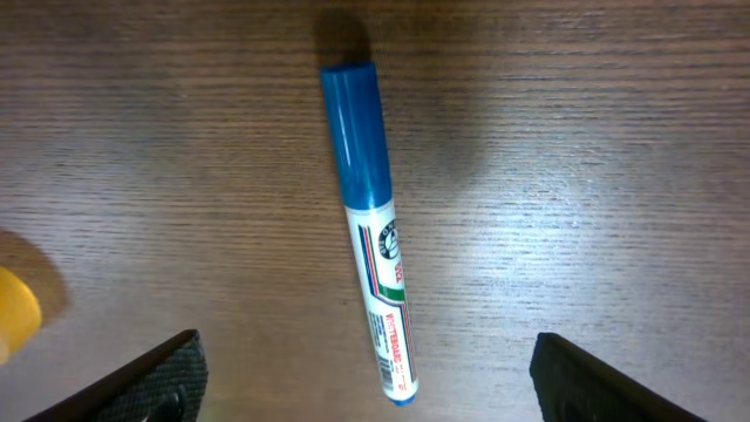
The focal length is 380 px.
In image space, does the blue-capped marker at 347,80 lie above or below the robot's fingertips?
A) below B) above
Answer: B) above
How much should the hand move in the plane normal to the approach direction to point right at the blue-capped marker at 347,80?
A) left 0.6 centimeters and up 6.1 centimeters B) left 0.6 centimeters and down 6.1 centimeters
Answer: A) left 0.6 centimeters and up 6.1 centimeters
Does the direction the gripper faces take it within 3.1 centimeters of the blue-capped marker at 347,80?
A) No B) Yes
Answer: A) No
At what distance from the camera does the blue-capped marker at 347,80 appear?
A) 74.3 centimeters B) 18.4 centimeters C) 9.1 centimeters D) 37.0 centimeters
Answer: C) 9.1 centimeters
